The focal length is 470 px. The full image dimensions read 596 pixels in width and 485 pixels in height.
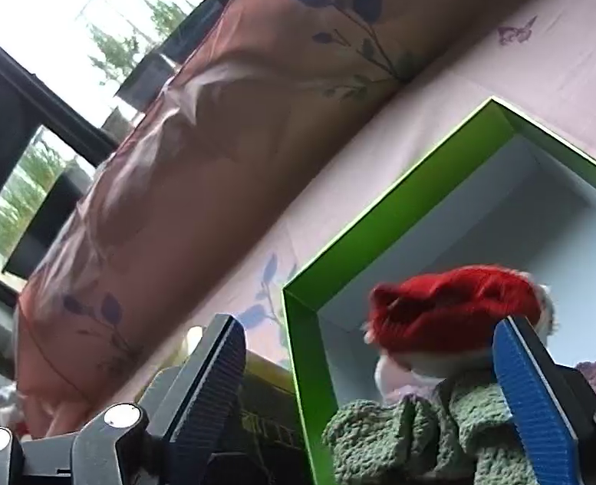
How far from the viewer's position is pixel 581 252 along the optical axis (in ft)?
0.794

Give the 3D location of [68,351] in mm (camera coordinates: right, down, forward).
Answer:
(-403, 194, 741)

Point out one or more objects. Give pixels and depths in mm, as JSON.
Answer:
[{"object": "green box", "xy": [396, 196], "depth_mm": 307}, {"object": "black box", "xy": [266, 450], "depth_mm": 233}]

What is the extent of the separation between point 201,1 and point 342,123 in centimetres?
87.5

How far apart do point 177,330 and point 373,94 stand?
1.341ft

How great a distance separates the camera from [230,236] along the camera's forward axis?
0.629 metres

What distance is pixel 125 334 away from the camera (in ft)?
2.380

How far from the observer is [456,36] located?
509mm

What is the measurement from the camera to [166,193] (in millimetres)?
632

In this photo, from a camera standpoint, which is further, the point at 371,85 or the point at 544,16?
the point at 371,85

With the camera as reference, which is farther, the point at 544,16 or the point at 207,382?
the point at 544,16

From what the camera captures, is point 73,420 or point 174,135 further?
point 73,420

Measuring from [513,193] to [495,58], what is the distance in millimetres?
202

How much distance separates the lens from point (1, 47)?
1.060 meters

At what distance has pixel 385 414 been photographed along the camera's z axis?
0.164 m

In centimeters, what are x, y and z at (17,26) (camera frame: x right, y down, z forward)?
(-82.7, -57.5, 107.2)

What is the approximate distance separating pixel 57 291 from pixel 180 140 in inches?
13.54

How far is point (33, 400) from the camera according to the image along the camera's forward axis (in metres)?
0.740
